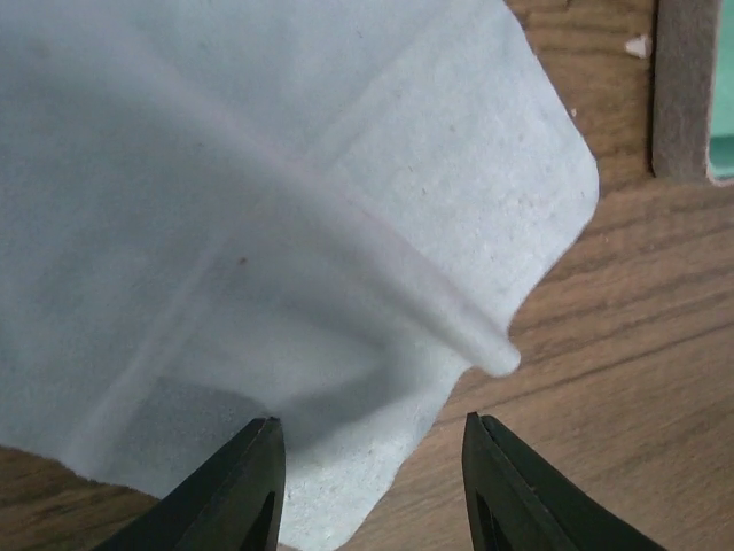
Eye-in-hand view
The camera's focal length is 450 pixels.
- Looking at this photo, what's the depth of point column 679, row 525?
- 177 millimetres
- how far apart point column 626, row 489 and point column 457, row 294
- 110 millimetres
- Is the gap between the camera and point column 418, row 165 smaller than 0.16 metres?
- Yes
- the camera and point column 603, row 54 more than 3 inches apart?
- Yes
